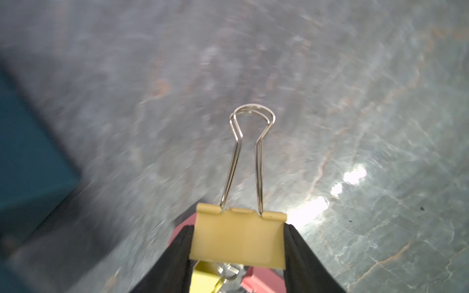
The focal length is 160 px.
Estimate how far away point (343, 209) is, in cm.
15.2
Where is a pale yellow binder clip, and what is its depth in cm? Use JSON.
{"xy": [237, 235], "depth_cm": 8.8}
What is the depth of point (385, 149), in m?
0.14
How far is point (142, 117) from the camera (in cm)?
17.5
